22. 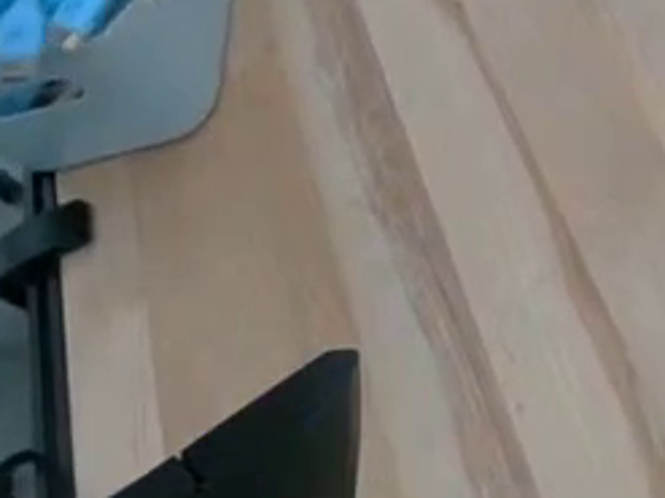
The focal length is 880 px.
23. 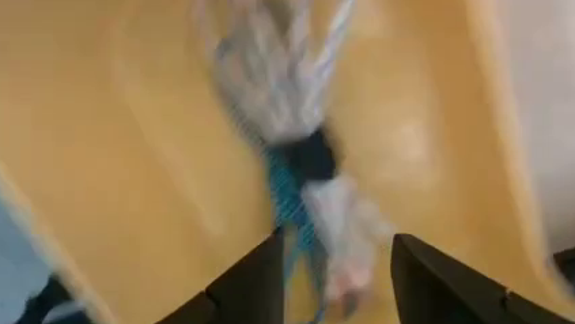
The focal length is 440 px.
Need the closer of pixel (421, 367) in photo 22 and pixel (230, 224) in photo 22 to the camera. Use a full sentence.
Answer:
Comparing how far pixel (421, 367) in photo 22 and pixel (230, 224) in photo 22 are from the camera, the nearer is pixel (421, 367) in photo 22.
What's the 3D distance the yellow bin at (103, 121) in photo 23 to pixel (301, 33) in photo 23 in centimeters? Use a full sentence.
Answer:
Measured point to point, the yellow bin at (103, 121) in photo 23 and pixel (301, 33) in photo 23 are 8.6 cm apart.
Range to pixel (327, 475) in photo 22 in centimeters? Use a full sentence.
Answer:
The image puts pixel (327, 475) in photo 22 at a depth of 8.5 cm.
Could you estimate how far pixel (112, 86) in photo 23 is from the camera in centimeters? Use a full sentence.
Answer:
The estimated depth of pixel (112, 86) in photo 23 from the camera is 18.2 cm.
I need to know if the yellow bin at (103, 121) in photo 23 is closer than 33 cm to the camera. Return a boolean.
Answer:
true
